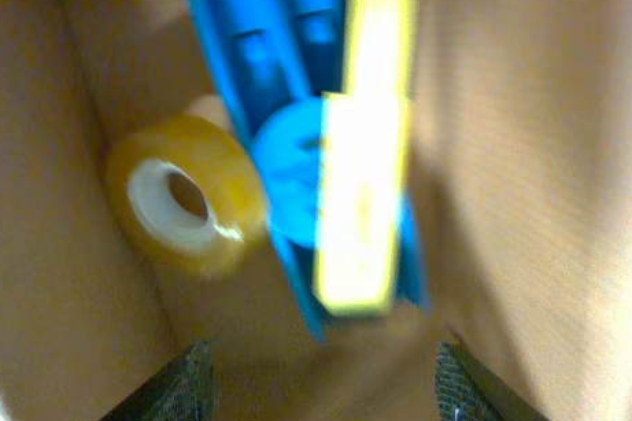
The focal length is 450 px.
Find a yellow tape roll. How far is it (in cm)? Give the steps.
Location: (184, 184)
Edges: (155, 127), (224, 273)
Apparent span = √((224 - 155)² + (273 - 127)²) = 161 px
Physical span ≈ 5.8 cm
Distance = focal length · physical span / apparent span = 450 · 5.8 / 161 = 16.2 cm
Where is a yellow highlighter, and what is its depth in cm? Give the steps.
Location: (366, 114)
Edges: (324, 143), (406, 148)
Apparent span = √((406 - 324)² + (148 - 143)²) = 82 px
Physical span ≈ 2.8 cm
Distance = focal length · physical span / apparent span = 450 · 2.8 / 82 = 15.4 cm
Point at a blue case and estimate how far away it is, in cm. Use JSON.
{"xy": [269, 3], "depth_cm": 14.9}
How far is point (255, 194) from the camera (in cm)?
15.8
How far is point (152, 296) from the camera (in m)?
0.191
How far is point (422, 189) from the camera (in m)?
0.199
